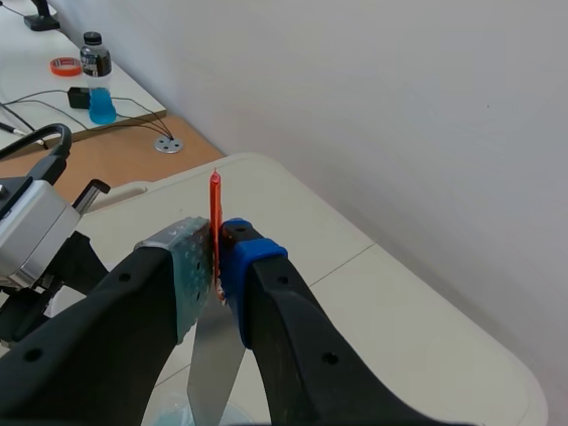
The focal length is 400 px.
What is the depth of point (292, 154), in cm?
85.0
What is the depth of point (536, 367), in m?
0.615
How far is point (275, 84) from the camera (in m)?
0.806
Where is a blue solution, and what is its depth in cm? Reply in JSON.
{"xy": [101, 106], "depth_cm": 103.3}
